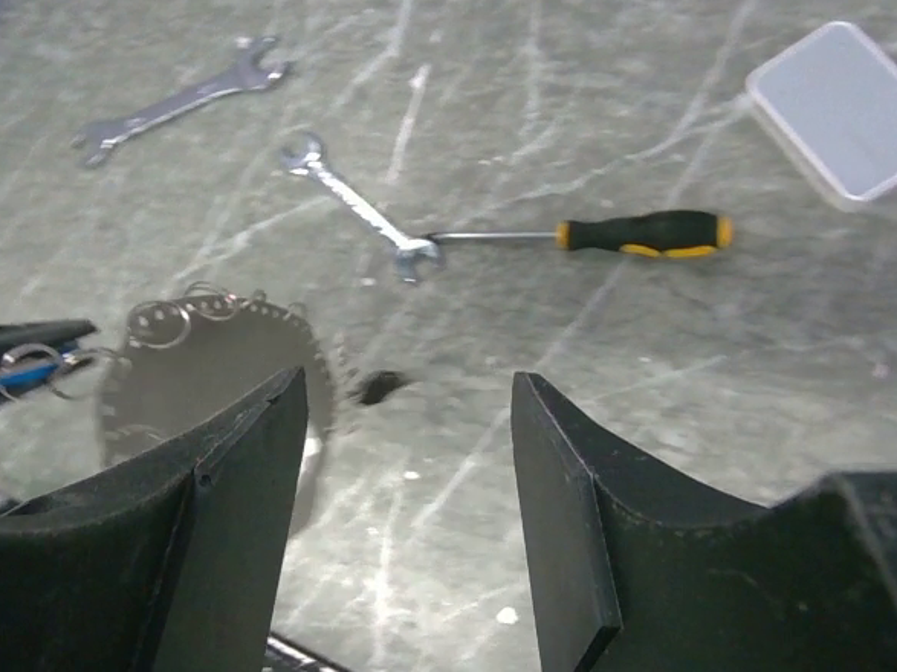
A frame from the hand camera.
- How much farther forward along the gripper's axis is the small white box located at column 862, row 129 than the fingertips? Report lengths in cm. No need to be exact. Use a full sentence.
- In the pointing direction, the distance still to close between the jaws and the small white box located at column 862, row 129 is 25 cm.
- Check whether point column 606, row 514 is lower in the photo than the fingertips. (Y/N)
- Y.
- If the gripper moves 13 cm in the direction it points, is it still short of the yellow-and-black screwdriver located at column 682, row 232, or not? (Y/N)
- Y
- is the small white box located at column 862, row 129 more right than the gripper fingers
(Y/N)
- Y
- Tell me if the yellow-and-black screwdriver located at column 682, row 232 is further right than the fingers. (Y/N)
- Y
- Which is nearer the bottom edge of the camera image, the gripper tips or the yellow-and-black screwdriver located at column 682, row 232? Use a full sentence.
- The gripper tips are nearer the bottom of the camera image than the yellow-and-black screwdriver located at column 682, row 232.
